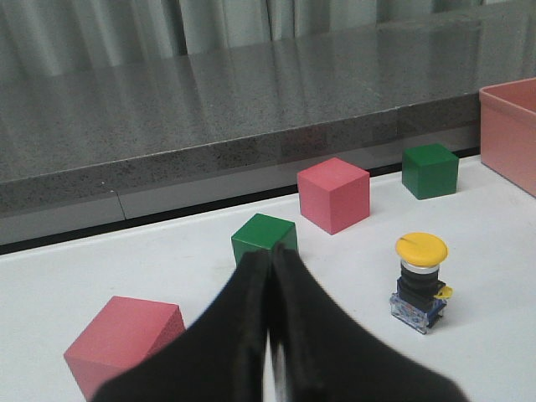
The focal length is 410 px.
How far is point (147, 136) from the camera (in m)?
0.55
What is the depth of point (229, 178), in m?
0.54
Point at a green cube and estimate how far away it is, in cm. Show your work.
Position in the image: (265, 240)
Endpoints: (231, 243), (295, 227)
Size in the image = sqrt((295 - 231)^2 + (243 - 227)^2) = 66 px
Actual size: about 6.5 cm
Depth = focal length * actual size / size in the image = 410 * 6.5 / 66 = 40.4 cm
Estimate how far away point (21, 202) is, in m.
0.50
